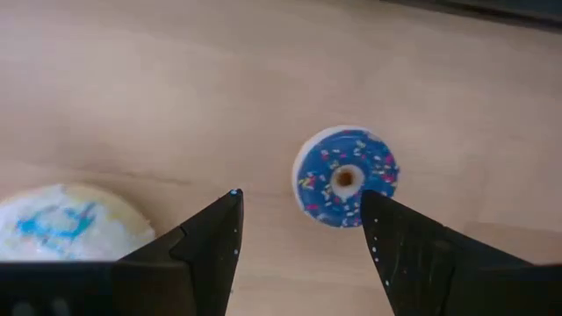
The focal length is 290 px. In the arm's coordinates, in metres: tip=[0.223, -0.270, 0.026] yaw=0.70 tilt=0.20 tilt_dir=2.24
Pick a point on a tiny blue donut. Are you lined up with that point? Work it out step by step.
Tiny blue donut: at (344, 165)
Where the gripper would land: (302, 190)
Error right in the image ≈ 0.019 m
Error up in the image ≈ 0.012 m
Image right, in the arm's axes = (cos(yaw), sin(yaw)) = (cos(0.70), sin(0.70)) = (0.765, 0.644)
Image up, in the arm's axes = (-sin(yaw), cos(yaw)) = (-0.644, 0.765)
Move = error right * image right + error up * image up = 0.019 * (0.765, 0.644) + 0.012 * (-0.644, 0.765) = (0.007, 0.021) m
New position = tip + move = (0.223, -0.270) + (0.007, 0.021) = (0.230, -0.249) m
Distance to move = sqrt(0.007^2 + 0.021^2) = 0.022 m
Lined up (within 0.02 m)? 0.022 >= 0.02, so no
